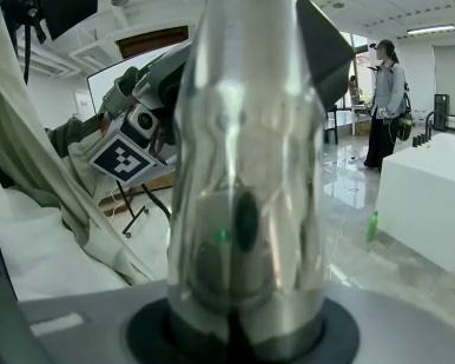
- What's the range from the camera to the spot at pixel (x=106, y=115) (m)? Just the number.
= 0.184
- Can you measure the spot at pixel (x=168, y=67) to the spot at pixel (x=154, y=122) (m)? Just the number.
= 0.058
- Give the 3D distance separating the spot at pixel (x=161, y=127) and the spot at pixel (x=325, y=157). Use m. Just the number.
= 3.128
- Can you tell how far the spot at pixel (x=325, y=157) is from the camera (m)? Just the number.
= 2.755
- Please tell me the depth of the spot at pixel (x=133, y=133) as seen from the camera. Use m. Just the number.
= 0.160
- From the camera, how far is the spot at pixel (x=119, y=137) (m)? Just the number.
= 0.154
